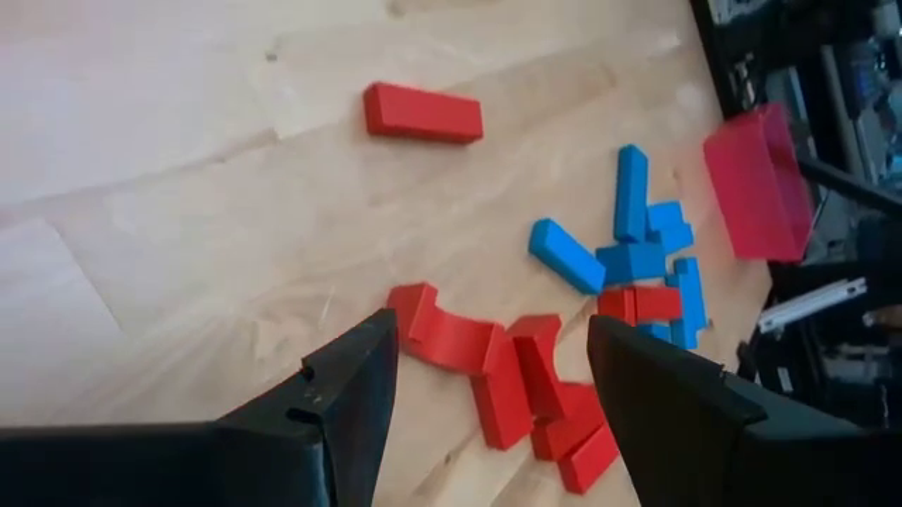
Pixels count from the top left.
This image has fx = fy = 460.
Q: If the robot must leave behind whichever item appears nearer the bottom of the photo, which of the long red block at [587, 462] or the blue block at [555, 248] does it take?
1) the blue block
2) the long red block
A: 1) the blue block
Q: In a coordinate system for this image where y increases upward, would the blue block at [555, 248] get a lower y value than the long red block at [587, 462]?
1) yes
2) no
A: 2) no
